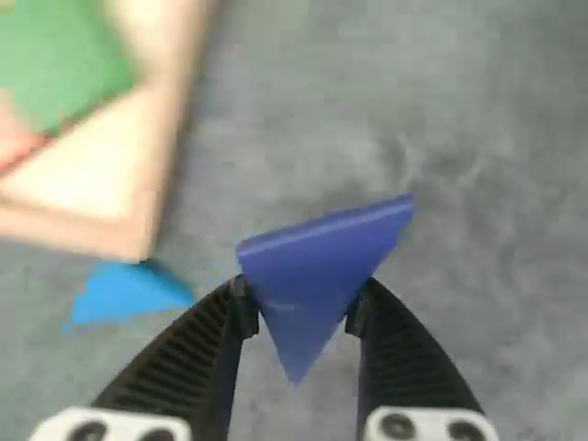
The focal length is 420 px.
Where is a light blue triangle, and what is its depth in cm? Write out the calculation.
Location: (124, 290)
Edge pixels: (74, 298), (181, 279)
Span in the image = sqrt((181 - 74)**2 + (298 - 279)**2) = 109 px
Real span ~ 4.0 cm
Depth = focal length * real span / span in the image = 420 * 4.0 / 109 = 15.4 cm
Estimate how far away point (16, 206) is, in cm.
14.7
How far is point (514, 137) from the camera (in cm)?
15.1
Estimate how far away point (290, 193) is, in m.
0.154
